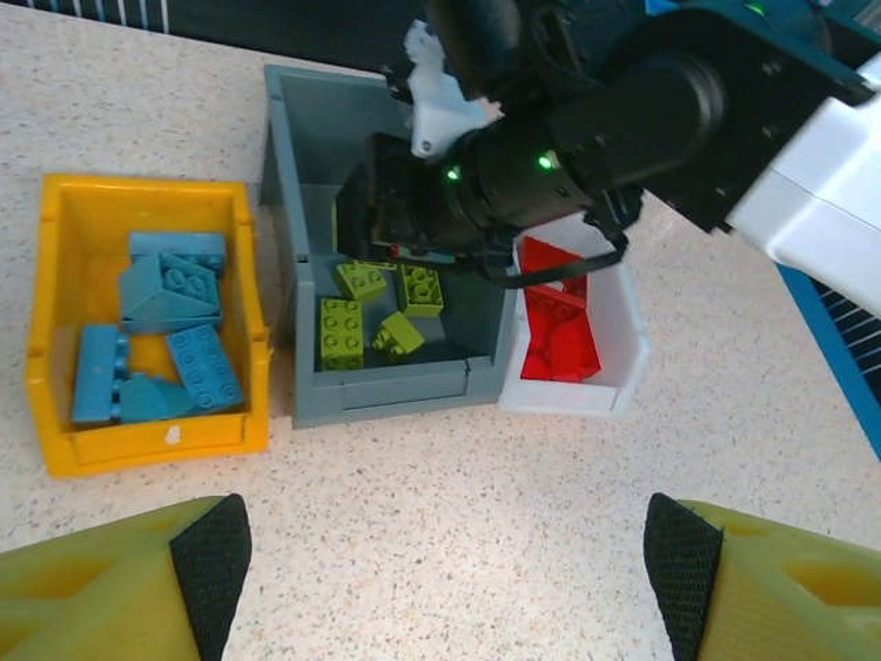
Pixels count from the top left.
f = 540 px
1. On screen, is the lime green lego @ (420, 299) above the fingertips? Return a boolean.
true
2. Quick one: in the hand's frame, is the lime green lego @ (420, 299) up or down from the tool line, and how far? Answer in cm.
10.8 cm down
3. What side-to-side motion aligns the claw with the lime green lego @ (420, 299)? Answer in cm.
2.4 cm to the left
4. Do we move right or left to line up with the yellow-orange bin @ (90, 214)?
left
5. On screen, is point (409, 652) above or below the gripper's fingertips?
below
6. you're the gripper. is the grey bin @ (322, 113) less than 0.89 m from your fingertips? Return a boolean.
true
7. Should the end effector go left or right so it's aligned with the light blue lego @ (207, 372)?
left
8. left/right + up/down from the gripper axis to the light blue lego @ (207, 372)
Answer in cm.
16.3 cm to the left; 11.7 cm down
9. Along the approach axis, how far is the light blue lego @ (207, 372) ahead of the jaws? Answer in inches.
approximately 9.3 in
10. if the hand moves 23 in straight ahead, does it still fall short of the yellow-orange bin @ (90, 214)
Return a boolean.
false
